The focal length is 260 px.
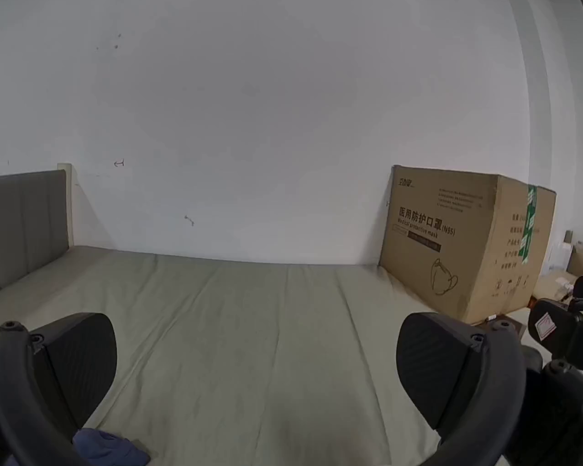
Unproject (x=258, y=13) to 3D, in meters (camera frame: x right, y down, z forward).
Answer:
(-0.112, -0.940, 0.837)

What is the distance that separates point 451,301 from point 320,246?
61.3 centimetres

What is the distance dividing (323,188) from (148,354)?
2.983ft

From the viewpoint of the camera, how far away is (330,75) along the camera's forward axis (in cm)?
98.4

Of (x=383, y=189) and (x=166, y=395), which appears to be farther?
(x=383, y=189)

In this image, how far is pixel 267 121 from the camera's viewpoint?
0.99m

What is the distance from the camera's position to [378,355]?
0.60 metres

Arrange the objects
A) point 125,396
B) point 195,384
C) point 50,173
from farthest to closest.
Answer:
point 50,173 > point 195,384 > point 125,396

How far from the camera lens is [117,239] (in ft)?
3.23

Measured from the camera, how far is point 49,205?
704 mm

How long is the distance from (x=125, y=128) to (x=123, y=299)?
70.4 centimetres

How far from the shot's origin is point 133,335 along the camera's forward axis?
52.0 cm

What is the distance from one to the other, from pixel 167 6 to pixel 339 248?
1375mm

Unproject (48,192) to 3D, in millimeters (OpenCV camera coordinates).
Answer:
(-927, -121, 688)

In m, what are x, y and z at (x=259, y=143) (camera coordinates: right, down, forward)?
(-0.127, -0.364, 1.010)

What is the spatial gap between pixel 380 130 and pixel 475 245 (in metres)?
0.67

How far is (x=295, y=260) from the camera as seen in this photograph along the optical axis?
3.880ft

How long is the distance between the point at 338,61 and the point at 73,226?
144.3 cm

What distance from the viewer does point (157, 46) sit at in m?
0.79

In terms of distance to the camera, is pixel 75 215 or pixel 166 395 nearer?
pixel 166 395

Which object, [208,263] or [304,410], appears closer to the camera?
[304,410]

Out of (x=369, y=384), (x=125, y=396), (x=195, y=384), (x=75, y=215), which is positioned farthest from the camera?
(x=75, y=215)

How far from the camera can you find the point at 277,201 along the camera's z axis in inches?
42.99
